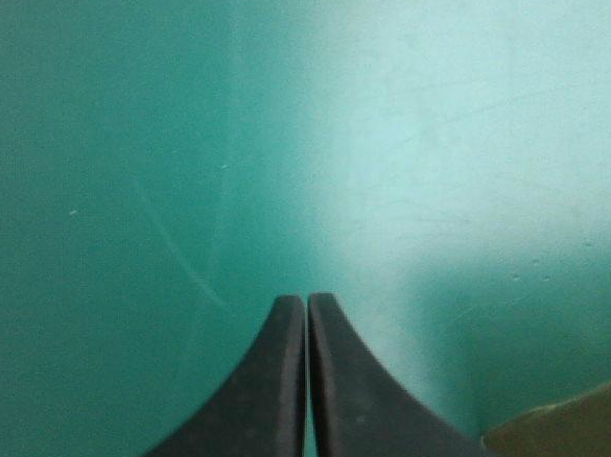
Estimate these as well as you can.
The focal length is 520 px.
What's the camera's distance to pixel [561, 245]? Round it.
29 cm
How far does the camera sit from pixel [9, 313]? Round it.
28 cm
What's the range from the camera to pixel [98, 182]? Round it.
28 cm
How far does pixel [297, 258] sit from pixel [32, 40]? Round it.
19 cm
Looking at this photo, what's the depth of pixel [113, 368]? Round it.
28 cm
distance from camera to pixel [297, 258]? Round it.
29 cm
